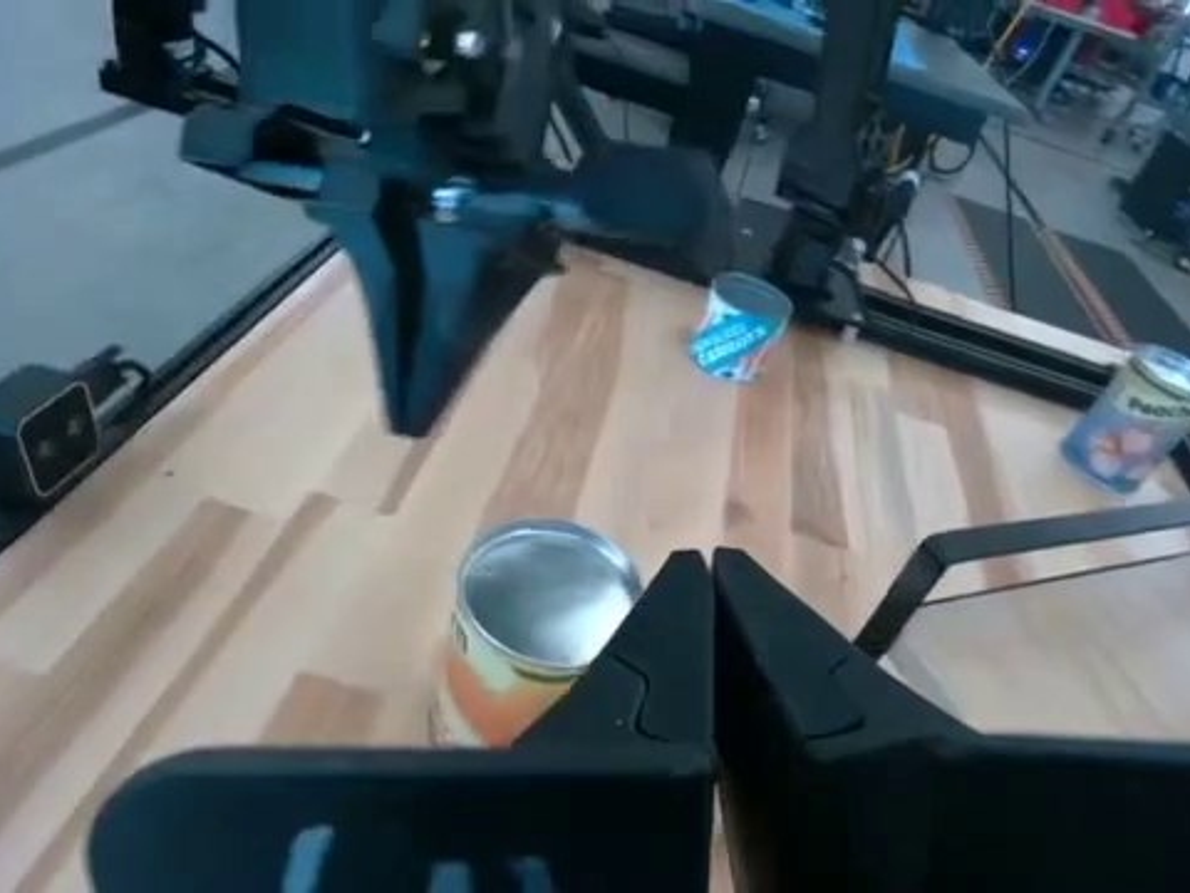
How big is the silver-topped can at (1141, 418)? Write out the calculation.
Real size ≈ 11.7 cm
Edges: (1094, 480), (1188, 358)
Size in the image = sqrt((1188 - 1094)^2 + (480 - 358)^2) = 154 px
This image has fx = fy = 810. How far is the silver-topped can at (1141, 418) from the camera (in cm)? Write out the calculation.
Distance from the camera = focal length * real size / size in the image = 810 * 11.7 / 154 = 61.5 cm
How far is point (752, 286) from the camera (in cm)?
63.6
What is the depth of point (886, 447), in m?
0.61
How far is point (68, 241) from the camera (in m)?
2.01
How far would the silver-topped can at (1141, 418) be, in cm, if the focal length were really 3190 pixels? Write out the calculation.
Distance from the camera = focal length * real size / size in the image = 3190 * 11.7 / 154 = 242.4 cm
